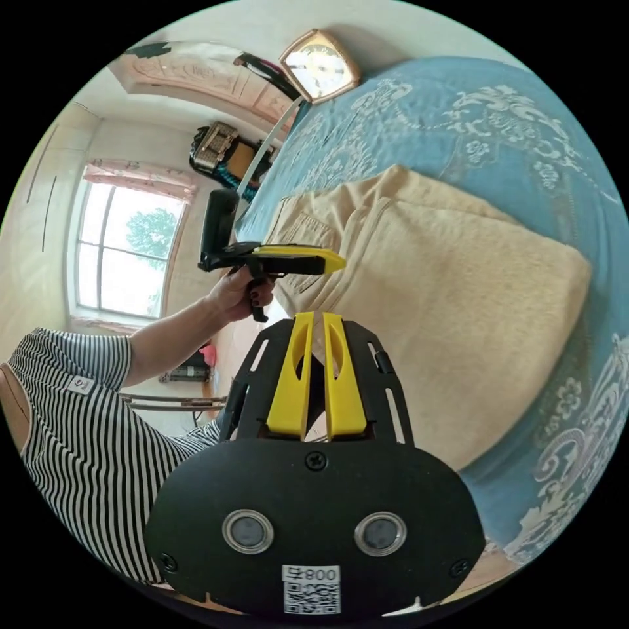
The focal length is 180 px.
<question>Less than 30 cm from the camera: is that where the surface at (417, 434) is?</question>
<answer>Yes</answer>
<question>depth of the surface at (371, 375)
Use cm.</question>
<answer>7.8 cm</answer>
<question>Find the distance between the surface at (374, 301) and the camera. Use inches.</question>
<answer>10.3 in</answer>
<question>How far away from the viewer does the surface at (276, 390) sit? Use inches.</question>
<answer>2.8 in</answer>
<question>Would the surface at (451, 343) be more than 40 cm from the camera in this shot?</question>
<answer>No</answer>
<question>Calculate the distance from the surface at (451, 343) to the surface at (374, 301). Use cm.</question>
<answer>12.2 cm</answer>
